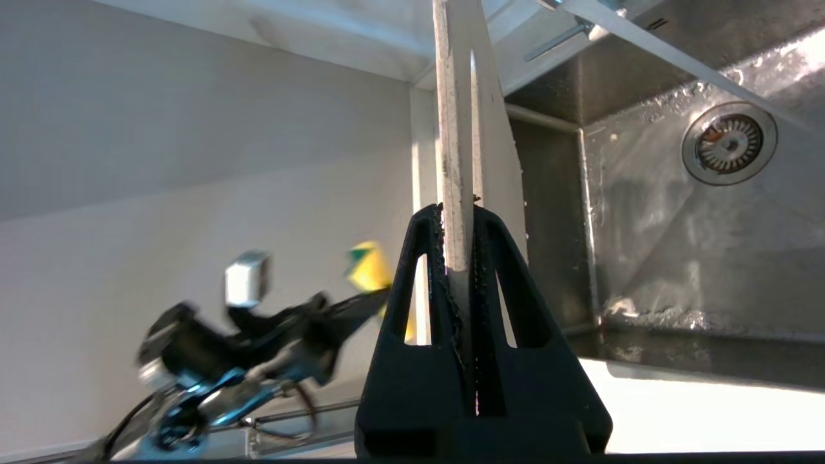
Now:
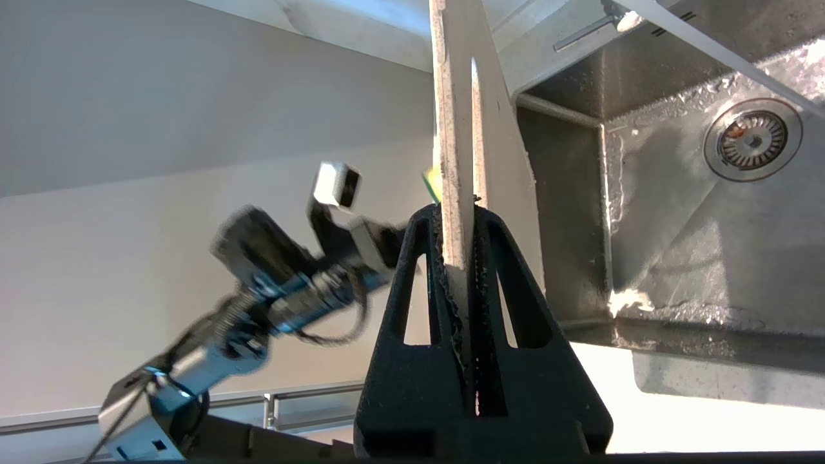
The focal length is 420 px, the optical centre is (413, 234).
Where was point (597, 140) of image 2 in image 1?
[576, 145]
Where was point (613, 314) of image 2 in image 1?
[599, 321]
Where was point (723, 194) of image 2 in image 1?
[703, 199]
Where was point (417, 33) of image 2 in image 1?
[388, 42]
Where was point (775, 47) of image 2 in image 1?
[747, 50]
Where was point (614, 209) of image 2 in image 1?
[596, 214]
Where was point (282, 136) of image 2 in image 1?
[255, 153]
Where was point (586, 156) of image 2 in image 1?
[566, 162]
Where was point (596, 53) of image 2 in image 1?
[573, 59]
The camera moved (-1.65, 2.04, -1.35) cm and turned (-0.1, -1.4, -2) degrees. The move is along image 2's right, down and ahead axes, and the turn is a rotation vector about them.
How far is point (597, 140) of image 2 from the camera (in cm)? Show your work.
Match in image 1: (576, 145)
Lens distortion: small
Without the rotation = (576, 145) rotated by (0.1, 1.4, 2) degrees = (591, 149)
Parallax in y = 149 - 140 = 9 px, too small to triangulate
Depth ≈ 77.3 cm
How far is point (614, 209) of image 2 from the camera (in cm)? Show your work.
Match in image 1: (596, 214)
Lens distortion: small
Without the rotation = (596, 214) rotated by (0.1, 1.4, 2) degrees = (609, 220)
Parallax in y = 220 - 209 = 11 px
Pixels from centre = 220 - 234 = -14 px
Depth = (focal length × move down - pixels from centre × move ahead) / parallax = (420 × 2.04 - (-14) × (-1.35)) / 11 = (856.8 - 18.9) / 11 = 837.9 / 11 = 76.2 cm
